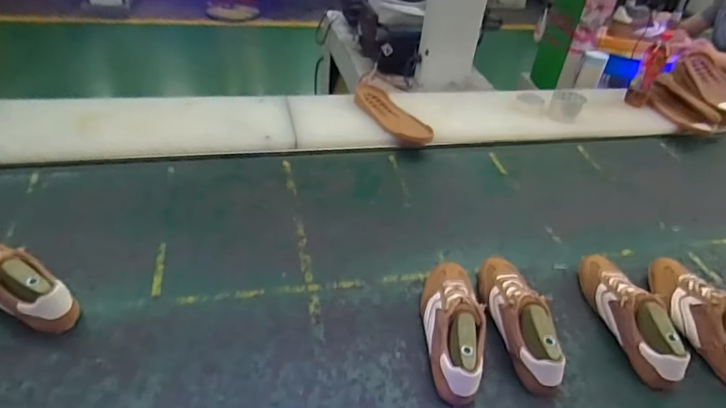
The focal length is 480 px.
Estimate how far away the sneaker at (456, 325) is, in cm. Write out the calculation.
Opposite edges: (442, 262), (469, 403)
Real size across the line of sight ≈ 23.2 cm
Apparent size = sqrt((469 - 442)^2 + (403 - 262)^2) = 144 px
Distance = focal length * real size / apparent size = 480 * 23.2 / 144 = 77.3 cm
